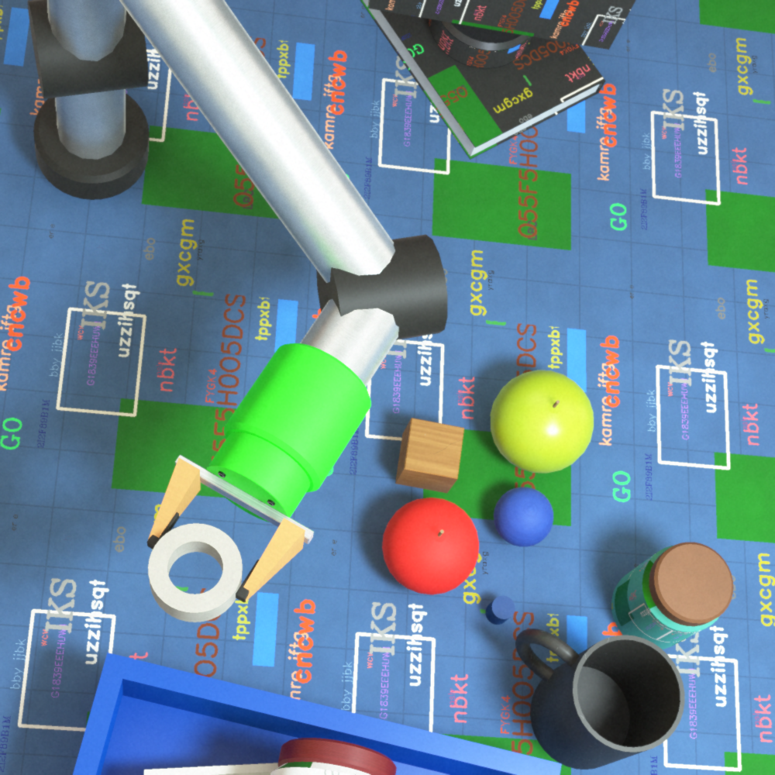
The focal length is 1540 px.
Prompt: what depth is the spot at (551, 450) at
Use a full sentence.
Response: The distance between the camera and the spot at (551, 450) comes out to 1083 millimetres.

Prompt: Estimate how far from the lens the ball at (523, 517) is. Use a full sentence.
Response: From the look of it, the ball at (523, 517) is 1080 millimetres from the camera.

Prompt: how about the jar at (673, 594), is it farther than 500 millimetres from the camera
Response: Yes.

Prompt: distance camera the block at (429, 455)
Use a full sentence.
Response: The distance from the camera to the block at (429, 455) is 1087 millimetres.

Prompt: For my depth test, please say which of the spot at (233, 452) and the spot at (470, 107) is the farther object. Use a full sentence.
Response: Ranking the spot at (233, 452) and the spot at (470, 107) by depth, the farther comes out as the spot at (470, 107).

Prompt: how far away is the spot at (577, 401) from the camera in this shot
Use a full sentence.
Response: From where the picture was taken, the spot at (577, 401) is about 1091 millimetres away.

